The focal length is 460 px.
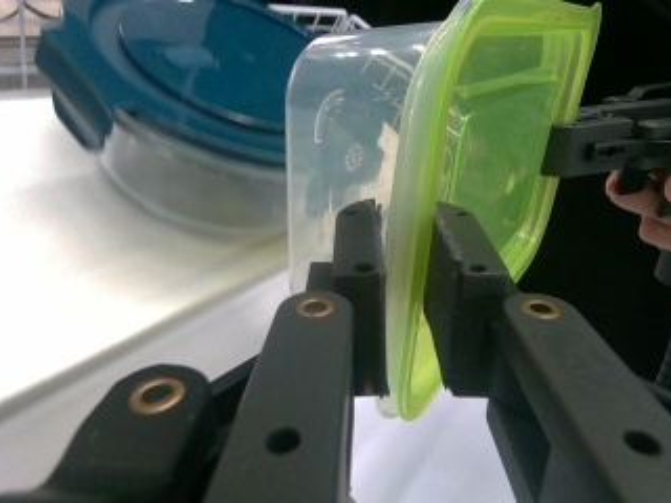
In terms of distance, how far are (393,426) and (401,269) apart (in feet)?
1.214

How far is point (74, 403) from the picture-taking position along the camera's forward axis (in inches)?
13.28

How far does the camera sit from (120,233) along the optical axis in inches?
17.55

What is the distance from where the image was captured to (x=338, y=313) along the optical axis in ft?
0.245

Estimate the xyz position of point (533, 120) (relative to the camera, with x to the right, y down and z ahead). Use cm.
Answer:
(8.6, -5.7, 19.1)

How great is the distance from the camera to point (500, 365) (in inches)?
3.19

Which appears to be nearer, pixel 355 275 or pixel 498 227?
pixel 355 275

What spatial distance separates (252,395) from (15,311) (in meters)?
0.383

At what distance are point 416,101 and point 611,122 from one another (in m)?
0.137

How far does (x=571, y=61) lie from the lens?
7.28 inches

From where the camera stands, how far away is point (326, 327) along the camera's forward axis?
0.234 ft

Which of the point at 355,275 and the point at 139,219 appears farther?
the point at 139,219

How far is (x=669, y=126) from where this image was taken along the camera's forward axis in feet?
0.590

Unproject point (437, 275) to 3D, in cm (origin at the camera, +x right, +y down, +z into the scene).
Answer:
(2.2, 0.5, 9.6)

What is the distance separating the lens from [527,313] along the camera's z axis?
7.4 cm

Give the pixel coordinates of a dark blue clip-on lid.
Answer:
(179,95)

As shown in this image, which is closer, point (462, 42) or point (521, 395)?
point (521, 395)

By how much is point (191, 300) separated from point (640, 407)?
410 mm
